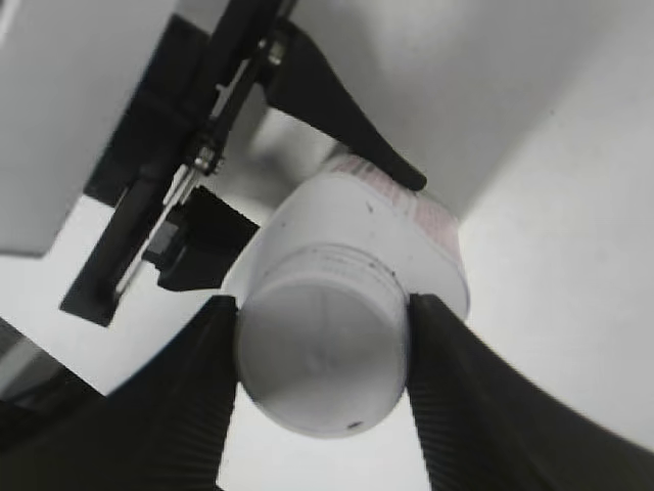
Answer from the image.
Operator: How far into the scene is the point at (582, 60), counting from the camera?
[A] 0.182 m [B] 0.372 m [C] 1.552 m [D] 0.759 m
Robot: A
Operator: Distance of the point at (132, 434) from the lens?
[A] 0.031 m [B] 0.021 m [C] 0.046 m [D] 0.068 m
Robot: D
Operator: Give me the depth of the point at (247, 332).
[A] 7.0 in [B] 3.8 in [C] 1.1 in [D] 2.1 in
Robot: B
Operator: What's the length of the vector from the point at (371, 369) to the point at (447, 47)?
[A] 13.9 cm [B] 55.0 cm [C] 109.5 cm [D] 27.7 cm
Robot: A
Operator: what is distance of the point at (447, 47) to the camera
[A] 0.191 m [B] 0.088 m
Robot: A
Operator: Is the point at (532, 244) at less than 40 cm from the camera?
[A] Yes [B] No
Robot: A
